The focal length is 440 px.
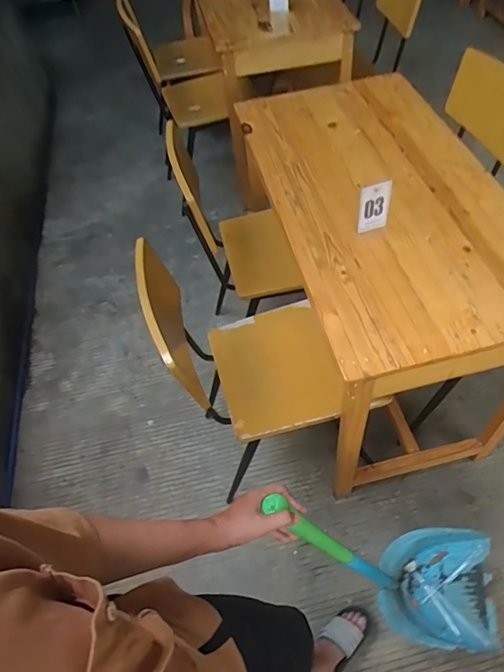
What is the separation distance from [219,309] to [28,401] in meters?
0.934

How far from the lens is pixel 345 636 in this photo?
42.26 inches

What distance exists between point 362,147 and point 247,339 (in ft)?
2.146

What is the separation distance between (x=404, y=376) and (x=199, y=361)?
1.149 m

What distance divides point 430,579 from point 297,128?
1383mm

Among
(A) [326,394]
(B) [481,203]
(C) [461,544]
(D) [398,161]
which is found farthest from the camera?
(A) [326,394]

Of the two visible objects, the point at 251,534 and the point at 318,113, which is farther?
the point at 318,113

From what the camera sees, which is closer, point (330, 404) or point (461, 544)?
point (461, 544)

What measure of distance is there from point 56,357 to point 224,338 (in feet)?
3.632

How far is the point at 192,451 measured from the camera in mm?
1650

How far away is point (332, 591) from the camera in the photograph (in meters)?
1.231

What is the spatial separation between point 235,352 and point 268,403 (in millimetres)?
221

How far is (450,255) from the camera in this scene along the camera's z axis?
105.3cm

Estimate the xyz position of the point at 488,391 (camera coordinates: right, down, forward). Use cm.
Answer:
(94.9, 22.7, 166.9)

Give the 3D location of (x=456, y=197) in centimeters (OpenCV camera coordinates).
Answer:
(53.7, -35.1, 117.9)

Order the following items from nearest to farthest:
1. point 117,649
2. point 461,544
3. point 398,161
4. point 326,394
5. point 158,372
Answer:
point 117,649, point 461,544, point 398,161, point 326,394, point 158,372

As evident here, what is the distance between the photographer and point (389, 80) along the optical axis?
1652 mm

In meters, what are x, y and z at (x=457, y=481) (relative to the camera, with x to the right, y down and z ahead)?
(0.713, 0.504, 1.401)

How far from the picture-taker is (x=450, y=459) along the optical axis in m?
1.369

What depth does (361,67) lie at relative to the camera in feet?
8.259

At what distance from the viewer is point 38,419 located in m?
1.935

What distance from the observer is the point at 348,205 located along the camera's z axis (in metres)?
1.253

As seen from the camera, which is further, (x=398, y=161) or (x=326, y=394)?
(x=326, y=394)
